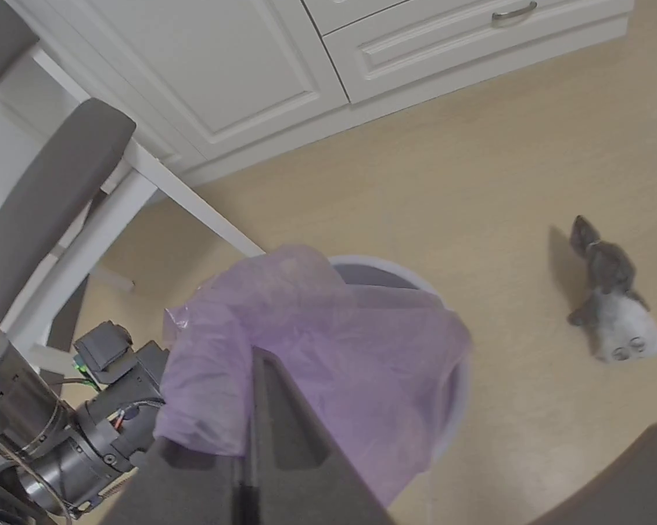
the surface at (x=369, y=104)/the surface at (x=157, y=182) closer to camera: The surface at (x=157, y=182).
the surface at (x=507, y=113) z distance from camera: 58 cm.
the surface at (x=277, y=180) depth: 74 cm.
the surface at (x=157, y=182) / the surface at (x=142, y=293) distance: 56 cm.
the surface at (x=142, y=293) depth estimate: 74 cm.
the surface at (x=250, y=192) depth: 75 cm.
